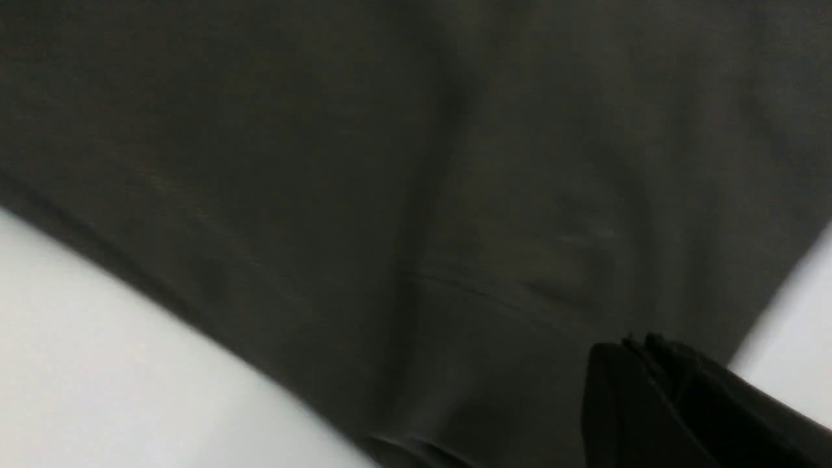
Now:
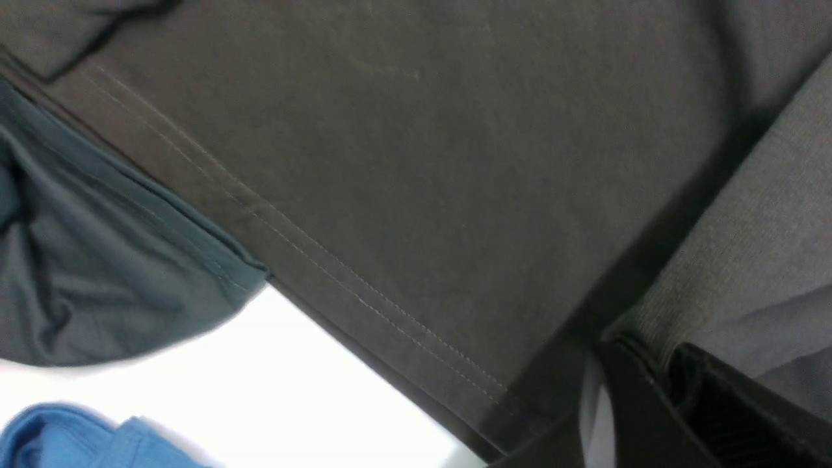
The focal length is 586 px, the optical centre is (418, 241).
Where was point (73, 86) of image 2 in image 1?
out of view
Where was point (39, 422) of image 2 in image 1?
out of view
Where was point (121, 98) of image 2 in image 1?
out of view
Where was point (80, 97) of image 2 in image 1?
out of view
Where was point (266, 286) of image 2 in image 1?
out of view
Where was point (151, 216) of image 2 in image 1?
out of view
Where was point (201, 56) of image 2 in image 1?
out of view
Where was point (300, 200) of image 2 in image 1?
out of view
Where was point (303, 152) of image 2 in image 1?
out of view
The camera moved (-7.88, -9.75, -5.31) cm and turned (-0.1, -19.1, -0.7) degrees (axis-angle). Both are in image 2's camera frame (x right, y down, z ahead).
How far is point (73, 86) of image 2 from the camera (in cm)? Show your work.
Same point in image 1: out of view, so can't triangulate
Estimated depth: about 23.1 cm
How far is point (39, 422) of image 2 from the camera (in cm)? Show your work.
Same point in image 1: out of view, so can't triangulate
Estimated depth: about 24.5 cm
